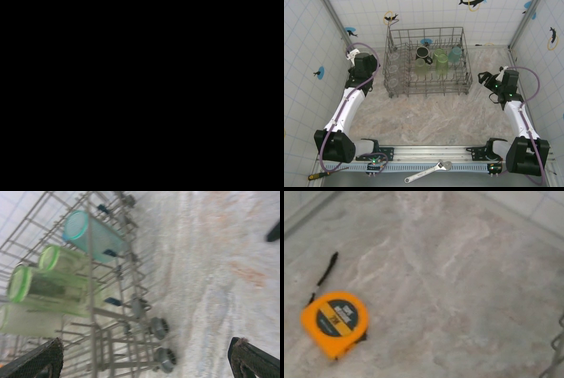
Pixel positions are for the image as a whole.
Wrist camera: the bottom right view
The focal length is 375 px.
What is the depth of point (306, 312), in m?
0.36
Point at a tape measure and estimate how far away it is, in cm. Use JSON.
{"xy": [335, 321], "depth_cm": 36.2}
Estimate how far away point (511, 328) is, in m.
0.42
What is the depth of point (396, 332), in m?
0.39
